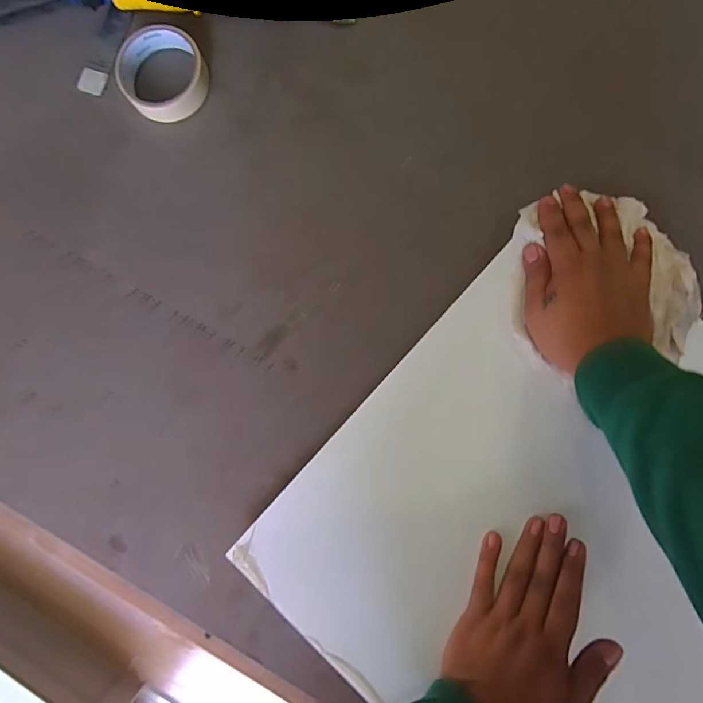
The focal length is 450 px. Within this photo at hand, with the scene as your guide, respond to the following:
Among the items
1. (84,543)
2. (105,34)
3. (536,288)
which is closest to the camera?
(536,288)

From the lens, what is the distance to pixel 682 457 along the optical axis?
0.881ft

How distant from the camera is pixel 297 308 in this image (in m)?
0.452

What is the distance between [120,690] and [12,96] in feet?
3.854

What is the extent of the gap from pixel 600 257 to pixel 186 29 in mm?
460

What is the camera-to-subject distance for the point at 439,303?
443mm

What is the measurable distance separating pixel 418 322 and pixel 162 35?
39.2 centimetres

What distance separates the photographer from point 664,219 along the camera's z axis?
1.475 ft

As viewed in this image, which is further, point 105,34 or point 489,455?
point 105,34

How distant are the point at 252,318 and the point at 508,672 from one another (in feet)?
1.234

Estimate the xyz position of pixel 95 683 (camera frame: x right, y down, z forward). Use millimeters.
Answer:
(-578, 750, 1005)

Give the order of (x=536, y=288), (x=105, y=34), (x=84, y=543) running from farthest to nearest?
(x=105, y=34)
(x=84, y=543)
(x=536, y=288)

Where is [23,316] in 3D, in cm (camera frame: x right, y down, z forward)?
(-33.4, -3.5, 45.4)

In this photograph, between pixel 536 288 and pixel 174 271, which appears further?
pixel 174 271

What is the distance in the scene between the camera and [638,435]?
0.976 feet

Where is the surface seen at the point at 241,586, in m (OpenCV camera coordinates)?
(-0.107, 0.228, 0.432)

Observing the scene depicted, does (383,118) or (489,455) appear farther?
(383,118)

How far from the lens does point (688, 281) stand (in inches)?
15.54

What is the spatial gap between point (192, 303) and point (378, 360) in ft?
0.649

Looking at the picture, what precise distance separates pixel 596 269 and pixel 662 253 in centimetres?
9.1

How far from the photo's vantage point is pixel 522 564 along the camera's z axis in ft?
1.243

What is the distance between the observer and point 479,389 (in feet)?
1.344

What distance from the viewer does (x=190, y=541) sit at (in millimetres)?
436
